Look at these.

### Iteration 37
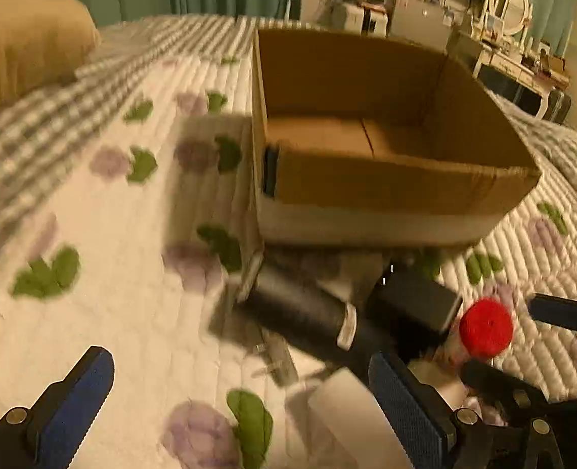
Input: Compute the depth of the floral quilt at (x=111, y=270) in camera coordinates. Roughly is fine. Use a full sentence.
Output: The floral quilt at (x=111, y=270) appears at a camera distance of 16 cm.
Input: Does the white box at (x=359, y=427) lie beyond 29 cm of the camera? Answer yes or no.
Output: No.
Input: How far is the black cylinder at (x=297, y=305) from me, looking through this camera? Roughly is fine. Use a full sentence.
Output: The distance from the camera to the black cylinder at (x=297, y=305) is 17 cm.
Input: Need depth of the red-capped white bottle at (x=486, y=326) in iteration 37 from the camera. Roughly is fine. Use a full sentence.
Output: Seen from the camera, the red-capped white bottle at (x=486, y=326) in iteration 37 lies at a depth of 15 cm.
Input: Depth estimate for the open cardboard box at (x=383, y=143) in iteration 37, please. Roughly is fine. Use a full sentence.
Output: The camera is separated from the open cardboard box at (x=383, y=143) in iteration 37 by 33 cm.

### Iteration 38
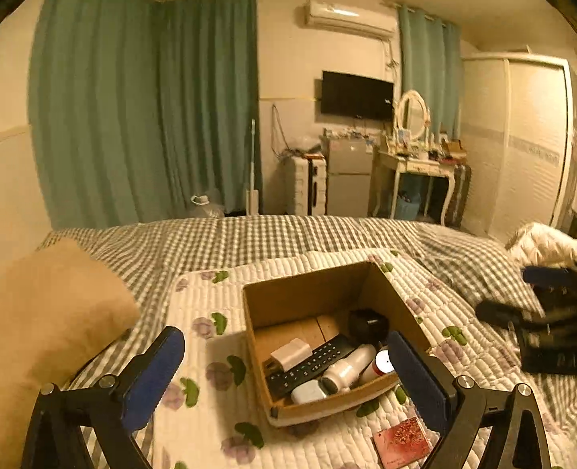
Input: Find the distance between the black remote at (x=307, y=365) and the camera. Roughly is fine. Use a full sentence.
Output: The picture puts the black remote at (x=307, y=365) at a depth of 33 cm.
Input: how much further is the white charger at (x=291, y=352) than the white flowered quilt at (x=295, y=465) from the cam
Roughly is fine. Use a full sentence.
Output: Depth-wise, the white charger at (x=291, y=352) exceeds the white flowered quilt at (x=295, y=465) by 12 cm.
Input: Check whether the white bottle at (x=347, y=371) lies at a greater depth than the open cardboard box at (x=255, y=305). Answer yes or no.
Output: No.
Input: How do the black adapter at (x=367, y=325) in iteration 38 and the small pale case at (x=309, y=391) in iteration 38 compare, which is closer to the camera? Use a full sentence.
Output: Comparing the black adapter at (x=367, y=325) in iteration 38 with the small pale case at (x=309, y=391) in iteration 38, the nearer to the camera is the small pale case.
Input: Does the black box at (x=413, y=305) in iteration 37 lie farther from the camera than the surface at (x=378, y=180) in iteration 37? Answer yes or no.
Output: Yes.

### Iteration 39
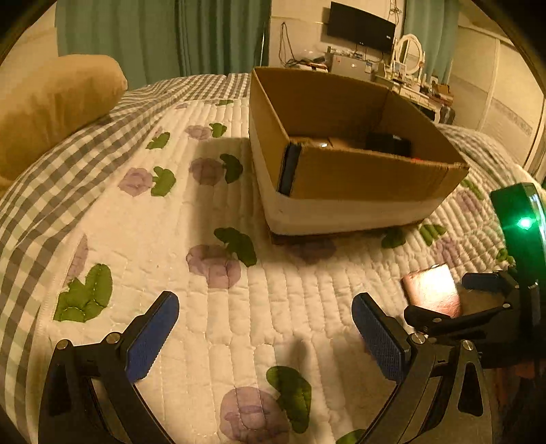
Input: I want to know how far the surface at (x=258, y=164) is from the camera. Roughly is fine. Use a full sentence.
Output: The surface at (x=258, y=164) has a depth from the camera of 18 cm.
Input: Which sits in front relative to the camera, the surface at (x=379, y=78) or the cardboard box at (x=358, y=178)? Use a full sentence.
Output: The nearer to the camera, of the surface at (x=379, y=78) and the cardboard box at (x=358, y=178), is the cardboard box at (x=358, y=178).
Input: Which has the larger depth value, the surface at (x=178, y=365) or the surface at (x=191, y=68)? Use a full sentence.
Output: Out of the surface at (x=178, y=365) and the surface at (x=191, y=68), the one further from the camera is the surface at (x=191, y=68).
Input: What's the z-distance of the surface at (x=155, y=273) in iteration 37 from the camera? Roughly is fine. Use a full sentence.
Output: The picture puts the surface at (x=155, y=273) in iteration 37 at a depth of 18 cm.
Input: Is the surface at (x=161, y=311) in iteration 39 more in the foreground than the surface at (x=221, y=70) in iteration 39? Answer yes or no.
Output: Yes.
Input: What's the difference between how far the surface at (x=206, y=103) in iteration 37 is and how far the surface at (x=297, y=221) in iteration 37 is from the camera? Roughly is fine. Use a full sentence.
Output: The distance from the camera to the surface at (x=206, y=103) in iteration 37 exceeds that to the surface at (x=297, y=221) in iteration 37 by 13 cm.
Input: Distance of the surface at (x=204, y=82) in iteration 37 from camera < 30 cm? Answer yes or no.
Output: No.
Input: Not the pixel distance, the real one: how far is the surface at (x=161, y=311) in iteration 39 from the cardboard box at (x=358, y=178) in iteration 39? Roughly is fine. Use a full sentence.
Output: The direct distance between the surface at (x=161, y=311) in iteration 39 and the cardboard box at (x=358, y=178) in iteration 39 works out to 14 cm.
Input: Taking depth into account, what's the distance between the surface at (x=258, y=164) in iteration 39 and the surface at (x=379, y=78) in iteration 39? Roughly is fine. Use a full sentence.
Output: The Euclidean distance from the surface at (x=258, y=164) in iteration 39 to the surface at (x=379, y=78) in iteration 39 measures 229 cm.
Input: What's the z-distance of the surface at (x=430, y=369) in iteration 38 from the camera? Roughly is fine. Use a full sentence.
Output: The surface at (x=430, y=369) in iteration 38 appears at a camera distance of 7 cm.
